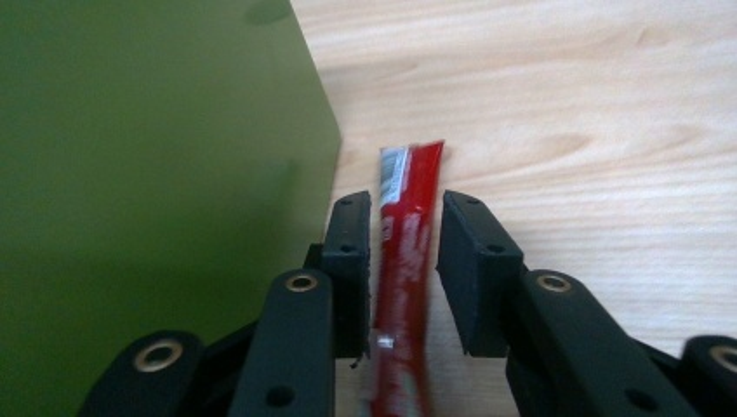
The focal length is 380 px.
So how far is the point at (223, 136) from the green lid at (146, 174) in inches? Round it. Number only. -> 1
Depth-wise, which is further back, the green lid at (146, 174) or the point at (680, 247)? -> point at (680, 247)
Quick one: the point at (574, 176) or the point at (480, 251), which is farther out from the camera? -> point at (574, 176)
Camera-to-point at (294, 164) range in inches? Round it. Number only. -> 5
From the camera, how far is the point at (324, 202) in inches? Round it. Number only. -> 6
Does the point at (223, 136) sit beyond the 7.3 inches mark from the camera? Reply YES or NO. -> NO.
